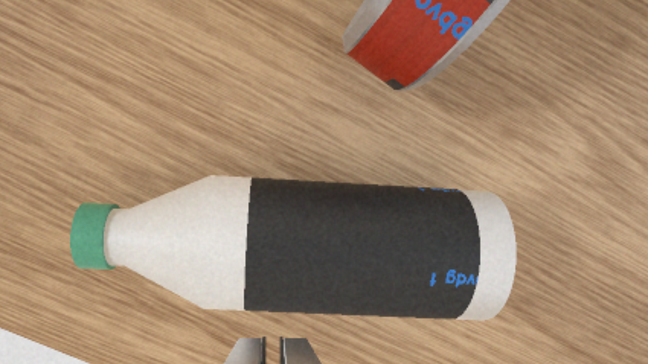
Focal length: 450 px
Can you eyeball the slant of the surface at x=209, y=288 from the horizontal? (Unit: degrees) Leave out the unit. 23
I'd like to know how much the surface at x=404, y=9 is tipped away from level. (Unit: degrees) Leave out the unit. 42
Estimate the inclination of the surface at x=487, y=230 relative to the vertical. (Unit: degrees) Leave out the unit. 54
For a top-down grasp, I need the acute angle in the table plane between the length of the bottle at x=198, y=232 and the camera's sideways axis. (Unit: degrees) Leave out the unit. 5
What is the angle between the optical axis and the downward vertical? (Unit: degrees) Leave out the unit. 11
